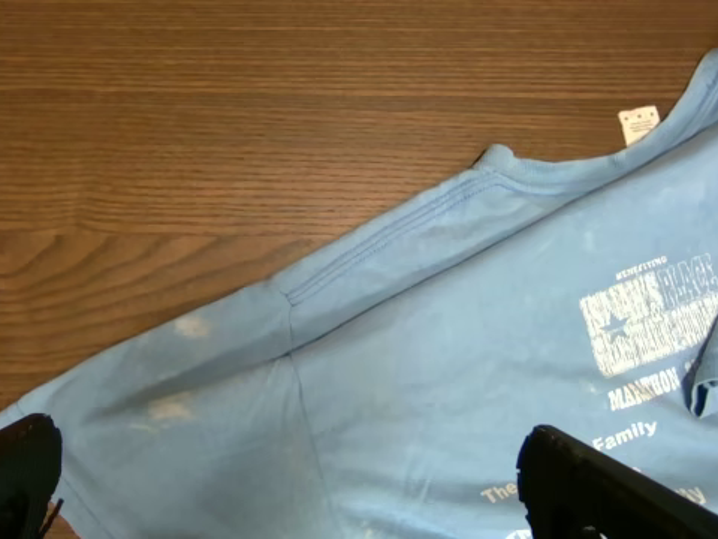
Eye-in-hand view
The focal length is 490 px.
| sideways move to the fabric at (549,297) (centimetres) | 15.6 right |
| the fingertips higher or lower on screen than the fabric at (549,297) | lower |
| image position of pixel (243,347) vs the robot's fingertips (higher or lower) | higher |
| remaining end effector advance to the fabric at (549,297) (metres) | 0.187 |
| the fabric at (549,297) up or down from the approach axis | down |
